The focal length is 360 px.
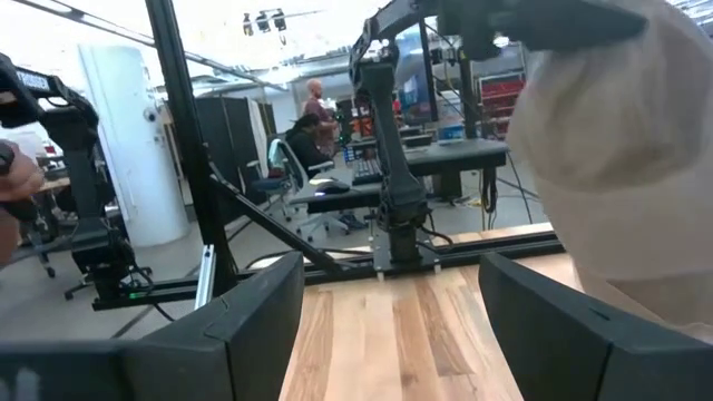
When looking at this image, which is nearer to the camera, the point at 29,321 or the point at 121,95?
the point at 29,321

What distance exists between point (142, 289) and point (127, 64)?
3.913 metres

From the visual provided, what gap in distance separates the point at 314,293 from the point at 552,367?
0.625 metres

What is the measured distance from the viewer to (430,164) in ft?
4.254

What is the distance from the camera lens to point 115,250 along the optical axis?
73.7cm

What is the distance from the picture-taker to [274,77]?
4.794 m

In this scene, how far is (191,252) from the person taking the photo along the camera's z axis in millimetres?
3820

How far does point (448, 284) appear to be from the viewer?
2.065 feet

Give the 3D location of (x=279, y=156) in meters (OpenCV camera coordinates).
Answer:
(-0.751, -0.445, 3.442)

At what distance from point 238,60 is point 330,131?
214.1 centimetres

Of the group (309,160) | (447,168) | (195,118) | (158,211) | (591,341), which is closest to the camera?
(591,341)

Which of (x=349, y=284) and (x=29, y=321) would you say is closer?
(x=349, y=284)

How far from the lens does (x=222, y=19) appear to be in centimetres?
452.4

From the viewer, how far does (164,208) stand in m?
4.176

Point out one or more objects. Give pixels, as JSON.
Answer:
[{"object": "beige hat", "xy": [624, 191]}]

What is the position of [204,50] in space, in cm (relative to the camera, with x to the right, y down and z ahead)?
(-199.4, -198.2, 465.7)

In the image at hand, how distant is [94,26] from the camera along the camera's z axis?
11.207 feet

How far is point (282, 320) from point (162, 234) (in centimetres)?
471.2
